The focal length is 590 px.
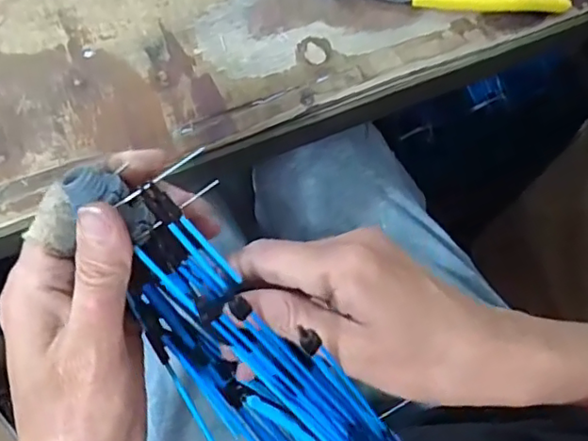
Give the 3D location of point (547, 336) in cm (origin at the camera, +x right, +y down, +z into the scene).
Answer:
(12.1, 5.6, 28.0)

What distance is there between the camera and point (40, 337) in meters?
0.228

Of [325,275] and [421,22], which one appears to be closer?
[325,275]

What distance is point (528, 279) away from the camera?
2.351 feet

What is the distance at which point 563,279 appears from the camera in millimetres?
652

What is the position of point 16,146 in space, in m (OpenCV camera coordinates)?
(-0.190, -0.050, 0.404)

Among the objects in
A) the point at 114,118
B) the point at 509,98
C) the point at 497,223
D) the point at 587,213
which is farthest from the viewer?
the point at 509,98

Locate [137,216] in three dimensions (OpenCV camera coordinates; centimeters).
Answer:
(-6.6, -0.2, 24.5)

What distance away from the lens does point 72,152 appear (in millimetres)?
399

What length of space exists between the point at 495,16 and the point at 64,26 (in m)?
0.309

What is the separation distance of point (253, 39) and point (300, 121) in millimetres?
69

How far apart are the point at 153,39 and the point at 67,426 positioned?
0.958ft

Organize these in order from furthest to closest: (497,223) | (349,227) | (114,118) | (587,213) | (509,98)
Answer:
(509,98) → (497,223) → (587,213) → (349,227) → (114,118)

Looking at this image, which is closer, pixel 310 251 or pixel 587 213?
pixel 310 251

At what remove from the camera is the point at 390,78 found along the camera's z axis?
407mm

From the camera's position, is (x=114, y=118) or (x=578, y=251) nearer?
(x=114, y=118)

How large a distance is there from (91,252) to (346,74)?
0.248 metres

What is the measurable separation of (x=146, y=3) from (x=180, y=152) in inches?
4.77

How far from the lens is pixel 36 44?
0.424 metres

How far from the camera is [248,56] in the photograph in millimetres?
421

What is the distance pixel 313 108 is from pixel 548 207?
0.393 meters

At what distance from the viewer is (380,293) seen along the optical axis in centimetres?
24.5

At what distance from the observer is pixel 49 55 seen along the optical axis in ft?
1.382
